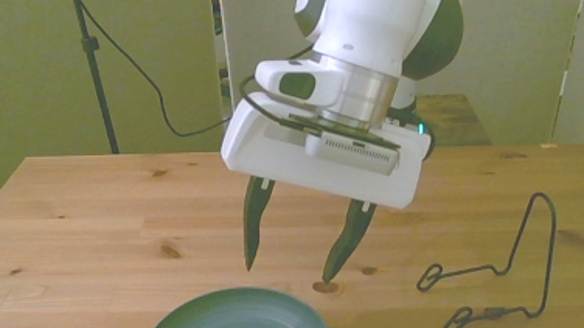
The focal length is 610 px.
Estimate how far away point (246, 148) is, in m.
0.56
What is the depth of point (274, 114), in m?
0.56
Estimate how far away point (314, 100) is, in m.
0.54
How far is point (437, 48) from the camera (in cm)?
63.0
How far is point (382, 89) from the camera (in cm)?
55.1
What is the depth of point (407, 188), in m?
0.62
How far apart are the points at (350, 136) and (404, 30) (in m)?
0.11
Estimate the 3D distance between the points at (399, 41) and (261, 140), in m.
0.15
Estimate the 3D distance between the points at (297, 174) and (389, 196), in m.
0.10
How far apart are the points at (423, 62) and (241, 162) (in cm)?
22.7
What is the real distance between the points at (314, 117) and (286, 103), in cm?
3.3
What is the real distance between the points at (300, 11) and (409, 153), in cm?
17.7
